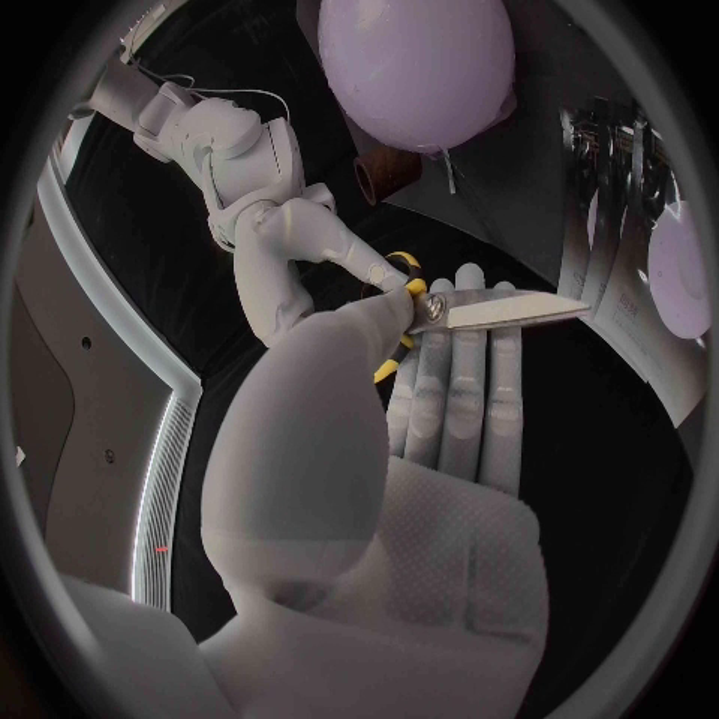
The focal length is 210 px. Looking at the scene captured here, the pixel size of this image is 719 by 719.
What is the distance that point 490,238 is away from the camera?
0.243m

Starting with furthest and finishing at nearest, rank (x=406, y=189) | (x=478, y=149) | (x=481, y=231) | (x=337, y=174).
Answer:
(x=337, y=174)
(x=406, y=189)
(x=481, y=231)
(x=478, y=149)

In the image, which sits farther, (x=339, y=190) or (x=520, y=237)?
(x=339, y=190)

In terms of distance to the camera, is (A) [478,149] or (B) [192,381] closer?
(A) [478,149]

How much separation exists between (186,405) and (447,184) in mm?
1694

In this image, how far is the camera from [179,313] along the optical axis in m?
1.056

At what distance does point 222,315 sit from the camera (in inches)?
46.53

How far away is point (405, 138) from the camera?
12.5cm

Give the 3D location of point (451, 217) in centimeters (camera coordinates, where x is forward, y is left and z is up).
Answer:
(31.0, -16.0, 20.3)

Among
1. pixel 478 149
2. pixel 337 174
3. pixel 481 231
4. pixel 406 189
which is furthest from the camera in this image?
pixel 337 174

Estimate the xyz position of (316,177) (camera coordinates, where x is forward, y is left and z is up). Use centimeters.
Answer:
(97.6, 25.9, 83.6)

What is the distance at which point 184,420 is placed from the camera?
3.475 feet

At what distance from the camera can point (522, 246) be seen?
19.3 centimetres

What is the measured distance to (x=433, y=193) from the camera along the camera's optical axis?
324 millimetres

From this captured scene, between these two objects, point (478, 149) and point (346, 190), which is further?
point (346, 190)

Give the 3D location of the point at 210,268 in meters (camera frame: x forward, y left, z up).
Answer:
(1.017, 0.943, 0.453)

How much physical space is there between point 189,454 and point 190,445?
0.054 meters

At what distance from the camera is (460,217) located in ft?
0.944

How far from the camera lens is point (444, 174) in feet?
0.893

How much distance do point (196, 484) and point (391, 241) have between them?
150.6 centimetres

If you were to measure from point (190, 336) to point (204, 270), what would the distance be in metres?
0.427

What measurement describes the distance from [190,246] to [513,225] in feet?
4.827

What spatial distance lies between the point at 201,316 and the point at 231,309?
234 mm
